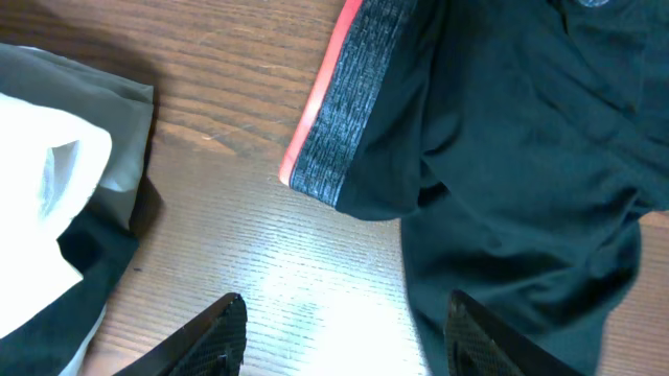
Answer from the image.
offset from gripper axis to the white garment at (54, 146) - left: 14.9 cm / up: 1.4 cm
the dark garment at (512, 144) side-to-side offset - right: 12.4 cm
